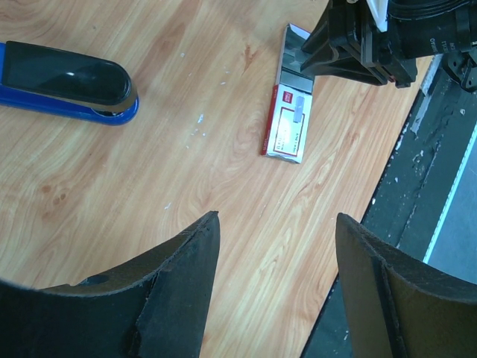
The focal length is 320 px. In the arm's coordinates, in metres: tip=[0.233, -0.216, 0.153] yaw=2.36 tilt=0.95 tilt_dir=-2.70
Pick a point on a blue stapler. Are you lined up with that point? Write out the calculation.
Blue stapler: pixel (27, 76)
Spot straight below the gripper: (203, 198)
Error right in the image ≈ -0.113 m
Error up in the image ≈ 0.073 m
Image right, in the arm's axes = (cos(yaw), sin(yaw)) = (cos(2.36), sin(2.36)) = (-0.710, 0.704)
Image up, in the arm's axes = (-sin(yaw), cos(yaw)) = (-0.704, -0.710)
Move = error right · image right + error up · image up = -0.113 · (-0.710, 0.704) + 0.073 · (-0.704, -0.710) = (0.029, -0.131) m
Target = tip + move = (0.233, -0.216) + (0.029, -0.131) = (0.262, -0.347) m
Length of the move = √(0.029² + (-0.131)²) = 0.134 m
Lined up (within 0.02 m)? 0.134 ≥ 0.02, so no
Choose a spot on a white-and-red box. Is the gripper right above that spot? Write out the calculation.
White-and-red box: pixel (291, 107)
Spot straight below the gripper: (203, 198)
Error right in the image ≈ 0.079 m
Error up in the image ≈ 0.085 m
Image right, in the arm's axes = (cos(yaw), sin(yaw)) = (cos(2.36), sin(2.36)) = (-0.710, 0.704)
Image up, in the arm's axes = (-sin(yaw), cos(yaw)) = (-0.704, -0.710)
Move = error right · image right + error up · image up = 0.079 · (-0.710, 0.704) + 0.085 · (-0.704, -0.710) = (-0.116, -0.005) m
Target = tip + move = (0.233, -0.216) + (-0.116, -0.005) = (0.117, -0.221) m
Length of the move = √((-0.116)² + (-0.005)²) = 0.116 m
Lined up (within 0.02 m)? 0.116 ≥ 0.02, so no
